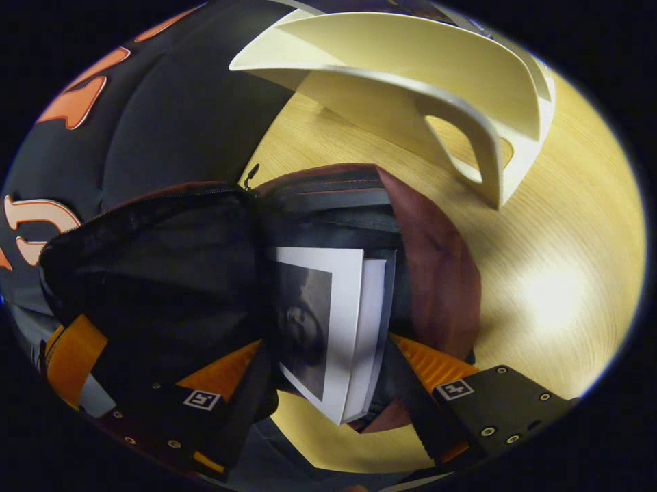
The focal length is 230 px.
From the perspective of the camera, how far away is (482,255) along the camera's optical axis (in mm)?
156

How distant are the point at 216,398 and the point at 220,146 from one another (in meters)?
0.445

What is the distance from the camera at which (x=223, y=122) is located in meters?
0.309

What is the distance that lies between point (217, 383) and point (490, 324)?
0.695 ft

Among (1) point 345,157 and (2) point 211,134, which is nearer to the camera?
(1) point 345,157

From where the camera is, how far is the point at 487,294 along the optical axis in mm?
153

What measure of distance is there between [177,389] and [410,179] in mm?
257

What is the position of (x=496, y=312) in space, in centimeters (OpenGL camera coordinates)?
(15.1, -6.5, -14.4)

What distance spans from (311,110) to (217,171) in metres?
0.237

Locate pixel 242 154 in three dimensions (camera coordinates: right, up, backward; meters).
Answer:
(-0.181, 0.227, -0.408)

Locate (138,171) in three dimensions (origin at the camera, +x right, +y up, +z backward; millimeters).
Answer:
(-334, 157, -256)

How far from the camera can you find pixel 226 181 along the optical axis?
43.2cm

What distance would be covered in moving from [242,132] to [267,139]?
57mm

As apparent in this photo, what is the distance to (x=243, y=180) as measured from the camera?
44.3 centimetres

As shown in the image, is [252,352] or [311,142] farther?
[311,142]

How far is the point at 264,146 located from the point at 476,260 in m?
0.417

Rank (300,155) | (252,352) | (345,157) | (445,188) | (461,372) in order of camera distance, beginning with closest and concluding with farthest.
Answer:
(461,372) < (252,352) < (445,188) < (345,157) < (300,155)

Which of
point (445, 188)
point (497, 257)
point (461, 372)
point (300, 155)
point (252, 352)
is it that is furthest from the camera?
point (300, 155)

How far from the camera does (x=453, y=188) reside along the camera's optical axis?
0.178 meters

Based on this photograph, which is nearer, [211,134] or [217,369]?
[217,369]

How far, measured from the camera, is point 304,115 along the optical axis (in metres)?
0.310

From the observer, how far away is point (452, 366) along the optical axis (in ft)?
0.266

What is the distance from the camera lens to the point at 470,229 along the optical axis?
6.48 inches
